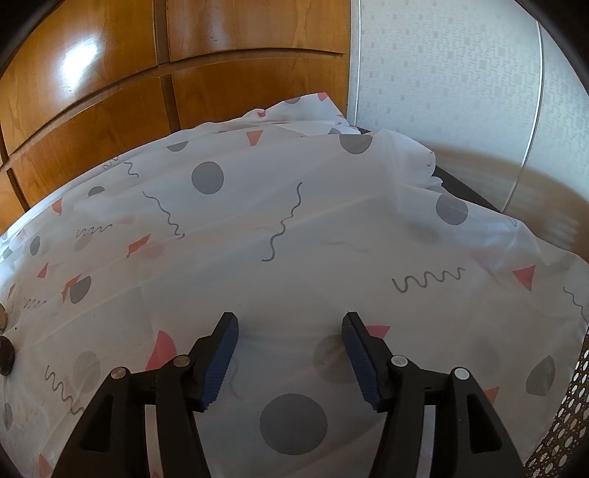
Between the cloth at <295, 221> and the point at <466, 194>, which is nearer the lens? The cloth at <295, 221>
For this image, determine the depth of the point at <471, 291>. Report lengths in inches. 5.1 in
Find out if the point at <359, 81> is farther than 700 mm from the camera No
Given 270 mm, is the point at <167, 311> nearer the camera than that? Yes
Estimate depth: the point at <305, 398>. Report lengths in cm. 9.4 cm
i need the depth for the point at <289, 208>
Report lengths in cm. 19.0 cm
